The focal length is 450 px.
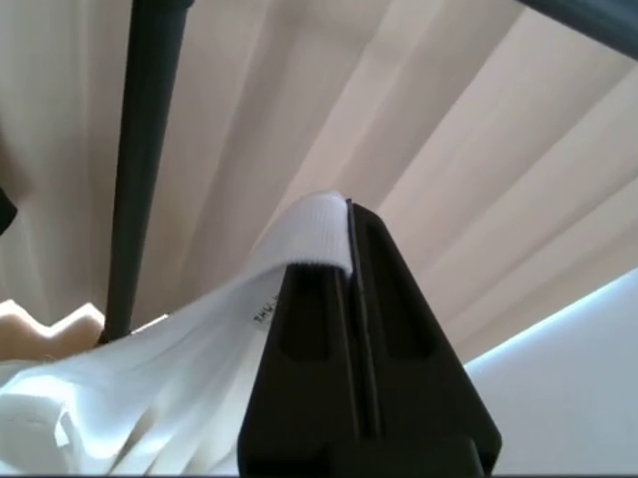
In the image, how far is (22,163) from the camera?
714 millimetres

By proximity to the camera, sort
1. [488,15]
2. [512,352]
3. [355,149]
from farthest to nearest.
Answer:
[512,352], [355,149], [488,15]

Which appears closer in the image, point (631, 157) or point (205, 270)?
point (631, 157)

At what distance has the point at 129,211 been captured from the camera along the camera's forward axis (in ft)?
0.83

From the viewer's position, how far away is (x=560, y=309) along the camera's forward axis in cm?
111.9

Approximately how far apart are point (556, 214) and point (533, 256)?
0.14 meters

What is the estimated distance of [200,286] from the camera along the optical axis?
3.413 ft

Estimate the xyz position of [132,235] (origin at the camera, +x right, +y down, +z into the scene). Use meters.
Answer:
(-0.114, -0.002, 0.271)

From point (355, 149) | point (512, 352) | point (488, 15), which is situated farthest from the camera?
point (512, 352)

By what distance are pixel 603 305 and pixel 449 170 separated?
0.57 metres

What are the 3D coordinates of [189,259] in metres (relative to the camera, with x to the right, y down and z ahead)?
(-0.276, 0.043, 0.951)

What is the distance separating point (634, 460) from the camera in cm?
91.6

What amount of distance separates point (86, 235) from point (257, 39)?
0.57 meters

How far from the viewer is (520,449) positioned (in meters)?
1.16

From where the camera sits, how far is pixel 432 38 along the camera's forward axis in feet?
1.84

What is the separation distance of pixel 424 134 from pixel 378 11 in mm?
207

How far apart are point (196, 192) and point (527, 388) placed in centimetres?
96.5

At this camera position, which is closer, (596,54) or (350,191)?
(596,54)

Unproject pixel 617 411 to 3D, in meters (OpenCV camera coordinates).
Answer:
(0.635, 0.368, 0.958)

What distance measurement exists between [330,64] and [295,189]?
0.24 m

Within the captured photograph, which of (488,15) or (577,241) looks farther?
(577,241)

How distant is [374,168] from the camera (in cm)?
74.4

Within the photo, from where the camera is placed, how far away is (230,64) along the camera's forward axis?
585mm
